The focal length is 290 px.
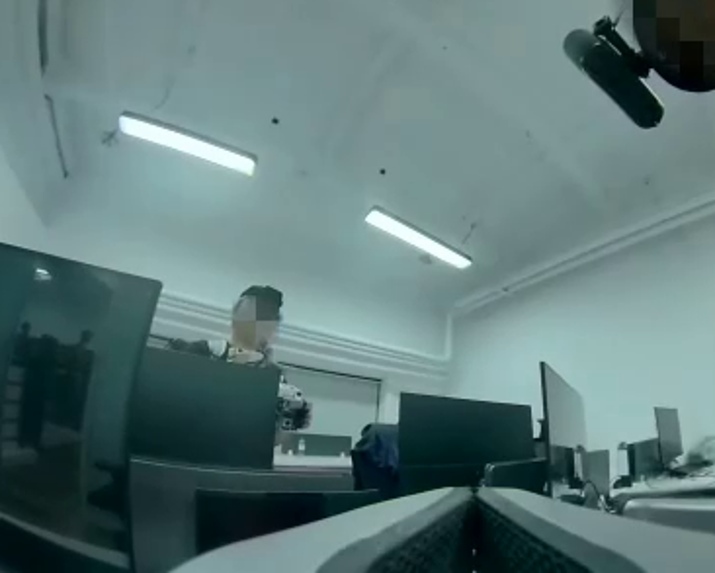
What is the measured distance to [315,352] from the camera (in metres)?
3.513

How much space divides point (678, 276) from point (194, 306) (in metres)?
4.499

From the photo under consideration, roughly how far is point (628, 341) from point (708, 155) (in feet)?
6.380

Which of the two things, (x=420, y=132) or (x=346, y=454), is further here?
(x=346, y=454)

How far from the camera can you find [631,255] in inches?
76.97

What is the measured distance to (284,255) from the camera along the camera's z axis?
12.435 feet

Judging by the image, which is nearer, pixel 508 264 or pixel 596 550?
pixel 596 550

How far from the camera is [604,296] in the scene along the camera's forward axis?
6.820 feet

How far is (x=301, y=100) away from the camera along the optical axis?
98.57 inches

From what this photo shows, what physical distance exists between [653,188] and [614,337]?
1586 mm

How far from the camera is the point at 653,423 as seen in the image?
4.242 feet

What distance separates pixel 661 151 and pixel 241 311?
330.6cm

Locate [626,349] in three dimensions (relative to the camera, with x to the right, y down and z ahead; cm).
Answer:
(219.7, 46.0, 172.4)

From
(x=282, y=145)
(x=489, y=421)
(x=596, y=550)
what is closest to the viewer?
(x=596, y=550)

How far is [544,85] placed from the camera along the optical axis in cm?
177.5

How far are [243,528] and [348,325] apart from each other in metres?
3.325

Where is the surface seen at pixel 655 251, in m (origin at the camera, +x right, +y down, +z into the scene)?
(2.557, -0.455, 1.755)

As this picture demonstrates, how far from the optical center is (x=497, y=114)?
2.115 metres

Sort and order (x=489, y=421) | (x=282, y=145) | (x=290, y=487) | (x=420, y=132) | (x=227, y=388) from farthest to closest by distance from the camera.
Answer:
(x=282, y=145) > (x=420, y=132) > (x=489, y=421) > (x=227, y=388) > (x=290, y=487)

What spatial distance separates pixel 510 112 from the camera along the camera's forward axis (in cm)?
205.6

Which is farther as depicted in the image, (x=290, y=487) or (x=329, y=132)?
(x=329, y=132)

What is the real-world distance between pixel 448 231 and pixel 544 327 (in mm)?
1548

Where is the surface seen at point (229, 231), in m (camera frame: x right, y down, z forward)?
(-1.519, -0.656, 3.648)
